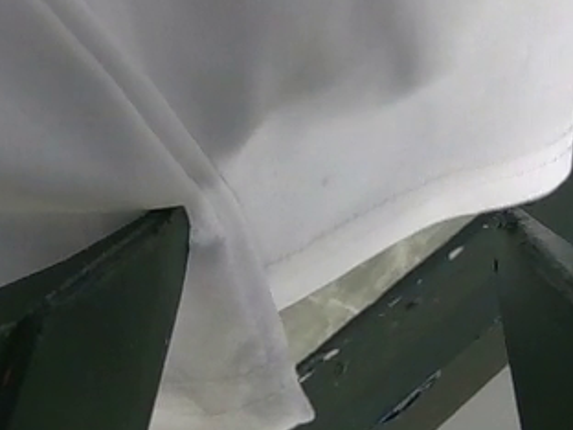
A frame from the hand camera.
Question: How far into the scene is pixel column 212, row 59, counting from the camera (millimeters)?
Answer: 135 millimeters.

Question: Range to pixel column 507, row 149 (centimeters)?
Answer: I'd estimate 19.9 centimeters.

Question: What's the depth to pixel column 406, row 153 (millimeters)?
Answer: Approximately 181 millimeters.

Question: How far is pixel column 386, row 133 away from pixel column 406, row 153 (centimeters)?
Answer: It's about 1.1 centimeters.

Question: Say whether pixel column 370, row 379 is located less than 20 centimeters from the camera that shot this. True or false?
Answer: False

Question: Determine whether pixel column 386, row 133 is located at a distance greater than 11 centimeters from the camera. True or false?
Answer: True

